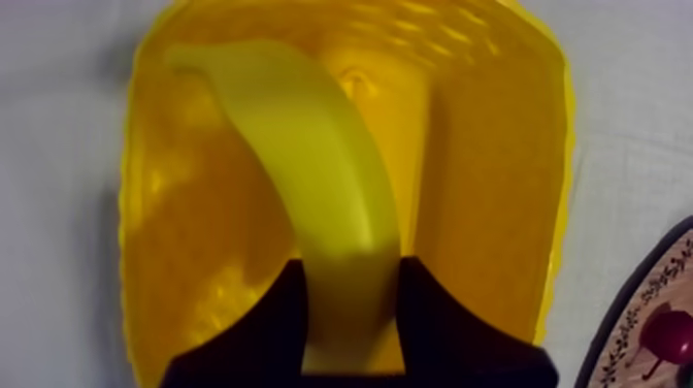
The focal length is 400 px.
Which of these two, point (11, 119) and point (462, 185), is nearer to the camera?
point (462, 185)

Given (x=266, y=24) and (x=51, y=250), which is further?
(x=51, y=250)

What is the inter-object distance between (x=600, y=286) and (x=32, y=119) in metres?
0.498

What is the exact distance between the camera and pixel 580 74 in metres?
0.267

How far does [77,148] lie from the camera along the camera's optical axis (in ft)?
0.849

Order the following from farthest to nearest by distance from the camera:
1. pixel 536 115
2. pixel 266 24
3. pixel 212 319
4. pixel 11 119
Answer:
pixel 11 119 → pixel 212 319 → pixel 266 24 → pixel 536 115

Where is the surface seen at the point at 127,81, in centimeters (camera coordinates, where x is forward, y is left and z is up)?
(25.5, 16.2, 8.6)

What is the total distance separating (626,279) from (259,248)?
300 millimetres

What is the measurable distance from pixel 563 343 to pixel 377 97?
245 millimetres

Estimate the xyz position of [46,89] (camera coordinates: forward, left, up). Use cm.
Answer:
(25.4, 24.9, 9.0)

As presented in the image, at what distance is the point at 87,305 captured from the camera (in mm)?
269

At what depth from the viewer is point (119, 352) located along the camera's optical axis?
27.1cm

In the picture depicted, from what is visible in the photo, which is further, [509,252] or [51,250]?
[51,250]

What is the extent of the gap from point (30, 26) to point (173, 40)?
24.0cm

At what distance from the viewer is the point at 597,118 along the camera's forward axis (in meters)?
0.269

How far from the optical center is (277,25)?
0.656 ft

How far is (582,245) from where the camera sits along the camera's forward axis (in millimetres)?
274

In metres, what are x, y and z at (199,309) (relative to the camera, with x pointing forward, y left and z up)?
(0.207, 0.082, -0.063)

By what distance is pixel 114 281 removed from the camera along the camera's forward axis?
0.874ft

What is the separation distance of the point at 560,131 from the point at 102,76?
304 mm

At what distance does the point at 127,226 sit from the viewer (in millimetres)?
156

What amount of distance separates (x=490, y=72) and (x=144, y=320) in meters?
0.210

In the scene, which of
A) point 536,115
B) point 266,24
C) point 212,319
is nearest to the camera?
point 536,115
